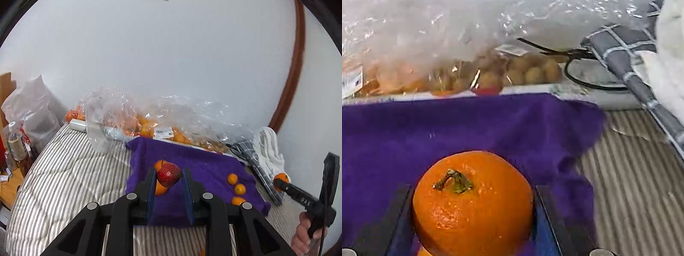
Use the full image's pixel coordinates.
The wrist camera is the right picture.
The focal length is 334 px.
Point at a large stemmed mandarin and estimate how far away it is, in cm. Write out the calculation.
Location: (473, 210)
Endpoints: (413, 222), (534, 210)
Size in pixels = √((534 - 413)² + (222 - 210)²) = 122 px
Actual size ≈ 3.9 cm
Depth = focal length · actual size / size in pixels = 334 · 3.9 / 122 = 10.7 cm
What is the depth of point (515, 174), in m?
0.11
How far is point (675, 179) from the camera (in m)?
0.25
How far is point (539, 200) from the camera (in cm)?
10.6
